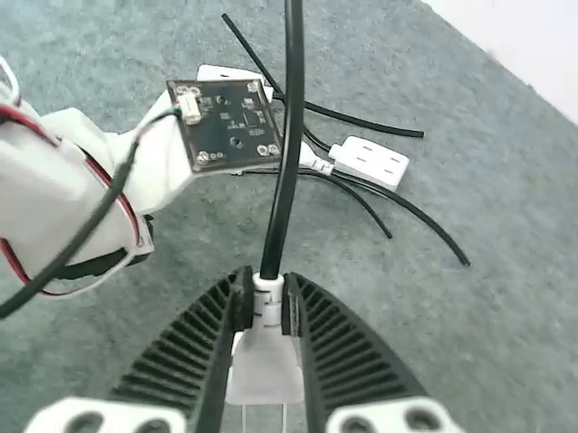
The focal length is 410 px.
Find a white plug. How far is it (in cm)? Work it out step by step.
Position in the image: (362, 158)
Endpoints: (331, 147), (403, 174)
Size in pixels = √((403 − 331)² + (174 − 147)²) = 77 px
Actual size ≈ 6.2 cm
Depth = focal length × actual size ÷ size in pixels = 410 × 6.2 ÷ 77 = 33.0 cm
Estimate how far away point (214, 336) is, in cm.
9.9
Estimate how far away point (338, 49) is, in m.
0.39
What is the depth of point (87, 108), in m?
0.32
